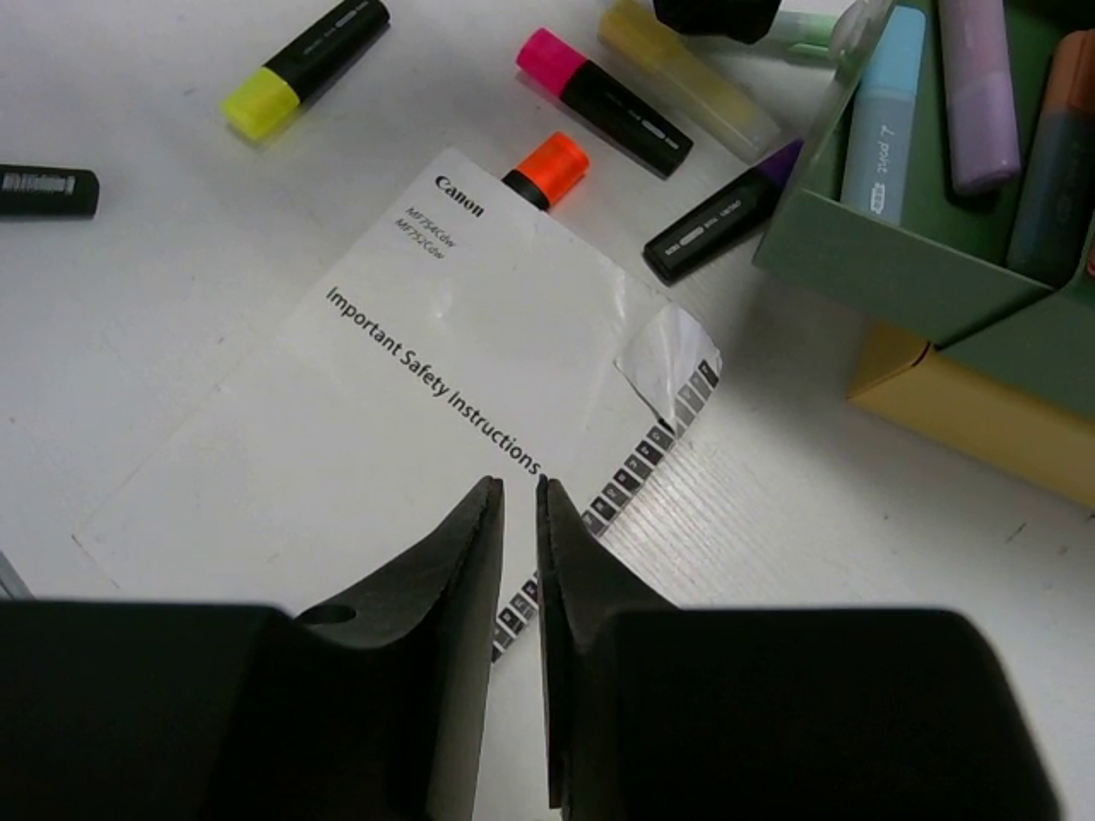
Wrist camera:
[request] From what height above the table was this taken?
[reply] Approx. 319 mm.
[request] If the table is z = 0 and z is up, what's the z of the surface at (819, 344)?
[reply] Approx. 0 mm.
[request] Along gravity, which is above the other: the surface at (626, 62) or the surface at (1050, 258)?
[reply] The surface at (1050, 258).
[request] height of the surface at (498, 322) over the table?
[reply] Approx. 22 mm.
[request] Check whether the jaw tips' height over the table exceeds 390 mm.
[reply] No.
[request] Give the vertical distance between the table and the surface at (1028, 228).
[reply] Approx. 91 mm.
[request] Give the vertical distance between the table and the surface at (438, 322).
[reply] Approx. 18 mm.
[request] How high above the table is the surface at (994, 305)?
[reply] Approx. 120 mm.
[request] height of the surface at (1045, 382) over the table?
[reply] Approx. 96 mm.
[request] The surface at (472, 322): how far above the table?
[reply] Approx. 20 mm.
